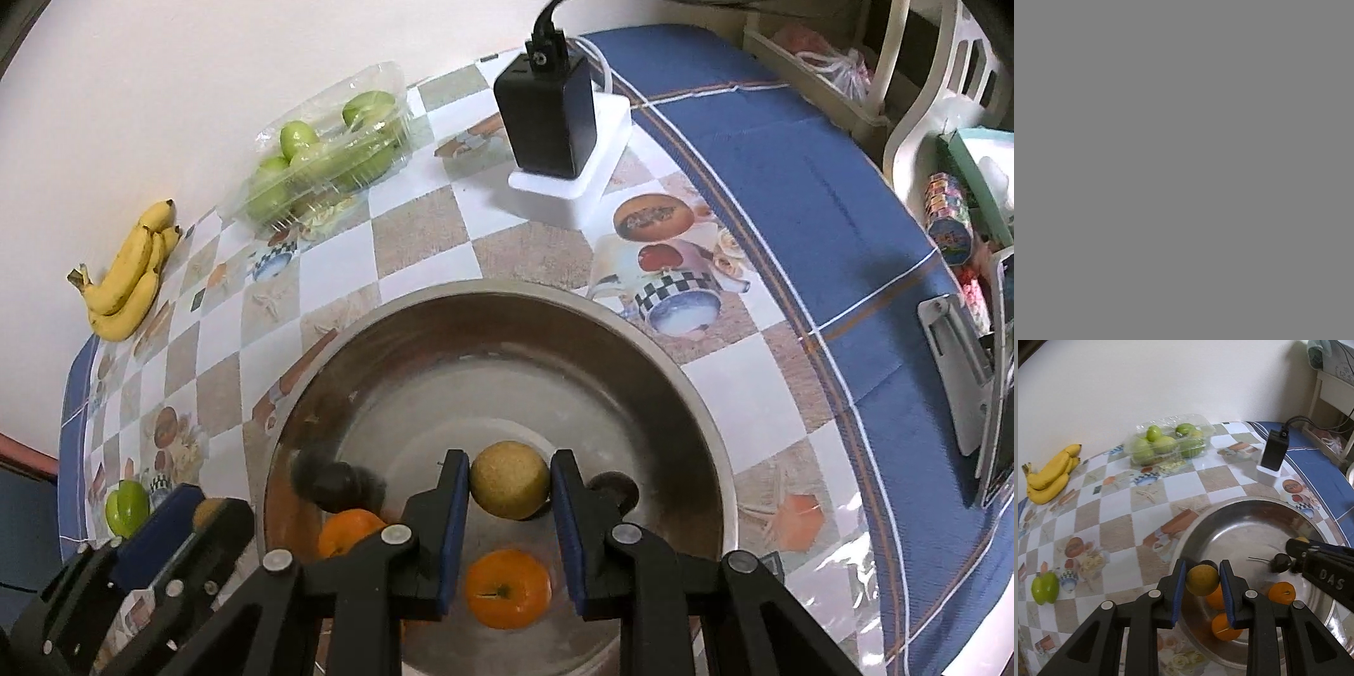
From the viewpoint of this photo, the yellowish fruit near (1202,580) is 0.104 meters away.
From the viewpoint of this photo, the surface at (1327,513) is 0.227 meters away.
From the viewpoint of this photo, the surface at (1197,385) is 0.336 meters away.
From the viewpoint of this photo, the surface at (1162,489) is 0.288 meters away.
From the viewpoint of this photo, the surface at (1168,624) is 0.059 meters away.
From the viewpoint of this photo, the surface at (1224,530) is 0.225 meters away.
